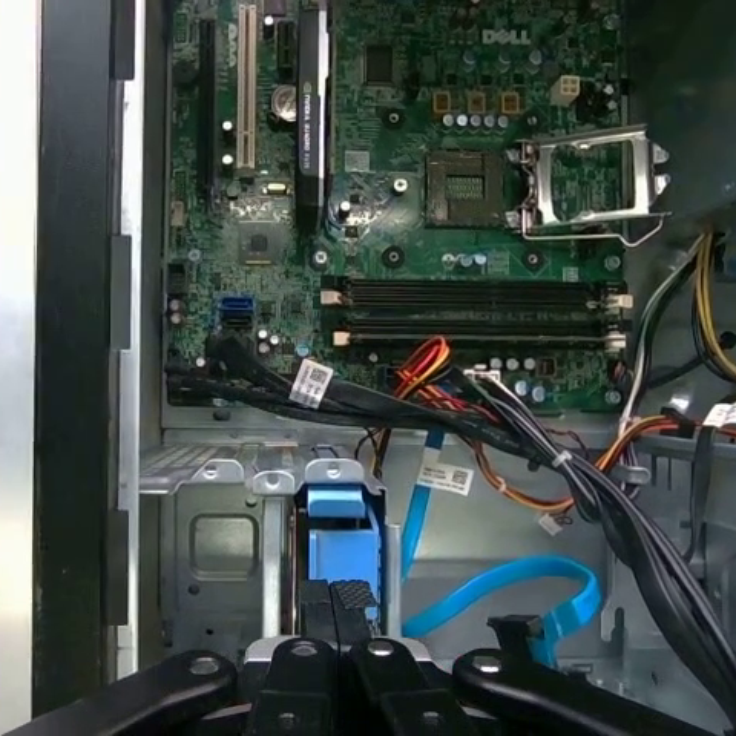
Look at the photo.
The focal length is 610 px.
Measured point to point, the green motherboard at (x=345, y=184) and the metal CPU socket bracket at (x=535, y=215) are 10.1 centimetres apart.
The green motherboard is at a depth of 32.4 centimetres.
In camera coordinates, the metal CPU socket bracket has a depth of 31.9 centimetres.
